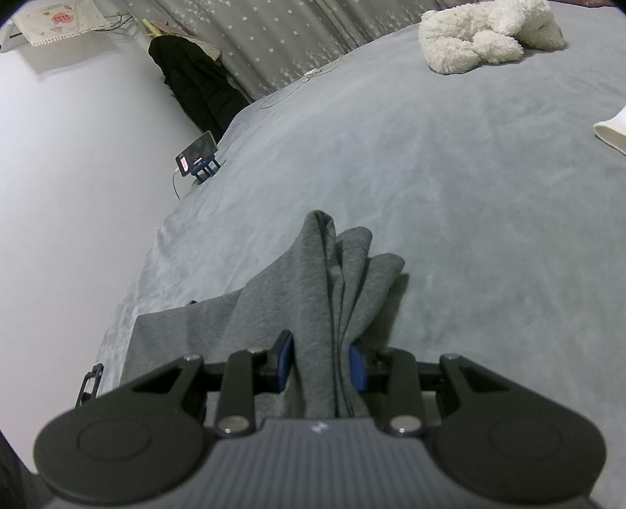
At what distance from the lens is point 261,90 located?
2014 millimetres

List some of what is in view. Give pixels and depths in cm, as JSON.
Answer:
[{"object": "garment", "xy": [309, 282], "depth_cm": 14.9}]

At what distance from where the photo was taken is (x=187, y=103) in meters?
1.772

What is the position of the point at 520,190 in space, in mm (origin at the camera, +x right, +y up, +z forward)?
(144, 57, 166)

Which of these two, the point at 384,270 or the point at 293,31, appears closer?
the point at 384,270

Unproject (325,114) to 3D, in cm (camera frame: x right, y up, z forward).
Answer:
(1.3, 31.7, 53.2)

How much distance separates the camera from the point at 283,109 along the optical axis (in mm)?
848

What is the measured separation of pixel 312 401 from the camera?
0.372 ft

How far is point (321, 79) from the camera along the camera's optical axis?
2.827 feet

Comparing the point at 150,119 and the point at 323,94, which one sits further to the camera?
the point at 150,119

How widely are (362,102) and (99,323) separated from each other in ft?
4.019

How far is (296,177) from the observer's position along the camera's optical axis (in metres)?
0.392

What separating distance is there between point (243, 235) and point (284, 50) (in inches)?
84.91

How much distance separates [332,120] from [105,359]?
60.5 cm

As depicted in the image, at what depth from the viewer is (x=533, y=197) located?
0.511ft

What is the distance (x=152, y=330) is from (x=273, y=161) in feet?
1.217

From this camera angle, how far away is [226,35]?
162.5 centimetres

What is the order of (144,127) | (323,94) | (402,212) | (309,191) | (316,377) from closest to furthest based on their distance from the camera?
(316,377) < (402,212) < (309,191) < (323,94) < (144,127)
